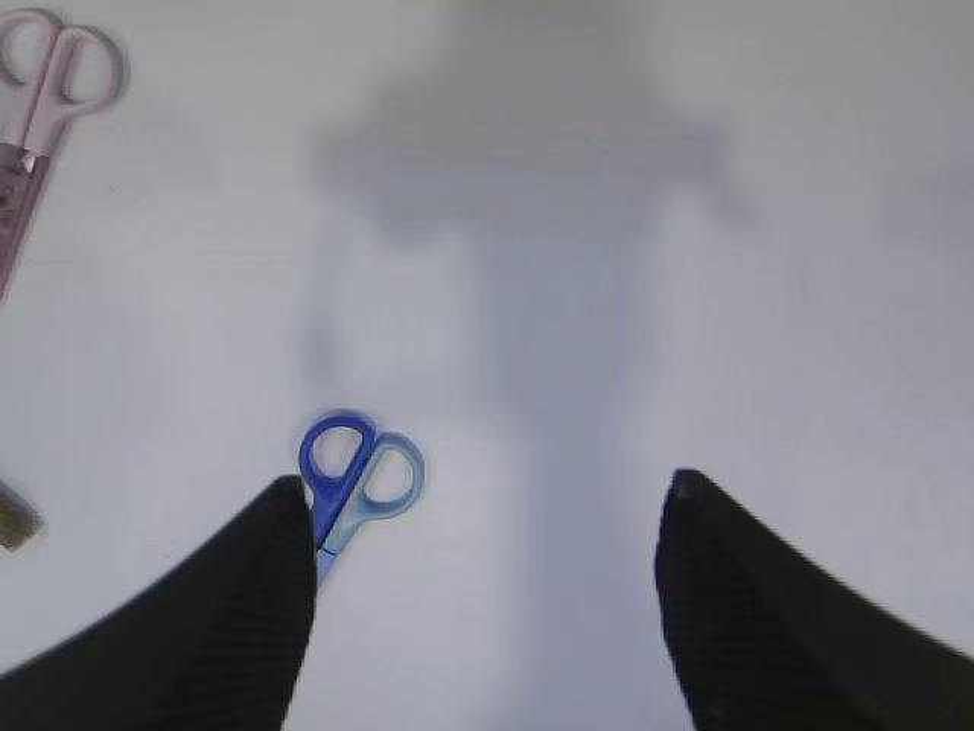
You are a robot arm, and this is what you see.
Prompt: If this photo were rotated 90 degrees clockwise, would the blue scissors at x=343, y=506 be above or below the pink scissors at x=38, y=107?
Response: below

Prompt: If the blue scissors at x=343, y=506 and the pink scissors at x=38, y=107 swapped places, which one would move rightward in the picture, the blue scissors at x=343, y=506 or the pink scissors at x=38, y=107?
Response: the pink scissors

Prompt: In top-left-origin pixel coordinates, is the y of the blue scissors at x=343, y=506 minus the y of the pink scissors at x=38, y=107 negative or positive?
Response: positive

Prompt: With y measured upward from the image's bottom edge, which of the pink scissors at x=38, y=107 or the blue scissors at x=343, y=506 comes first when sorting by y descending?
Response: the pink scissors

